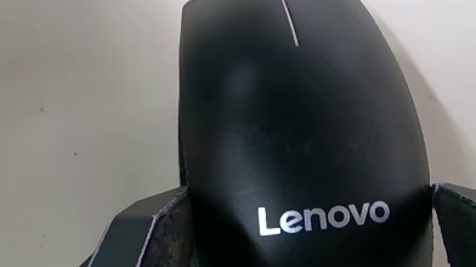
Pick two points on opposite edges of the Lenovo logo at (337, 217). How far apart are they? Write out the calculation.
Physical size ≈ 2.7 cm
Opposite edges: (259, 221), (389, 215)
Size in the image = √((389 - 259)² + (221 - 215)²) = 130 px
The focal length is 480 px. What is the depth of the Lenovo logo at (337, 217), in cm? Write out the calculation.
Depth = focal length · physical size / size in the image = 480 · 2.7 / 130 = 10.0 cm
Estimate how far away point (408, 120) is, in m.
0.120
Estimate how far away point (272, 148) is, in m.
0.102
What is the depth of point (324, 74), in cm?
11.5
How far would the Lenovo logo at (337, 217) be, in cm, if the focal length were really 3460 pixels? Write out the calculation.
Depth = focal length · physical size / size in the image = 3460 · 2.7 / 130 = 71.9 cm
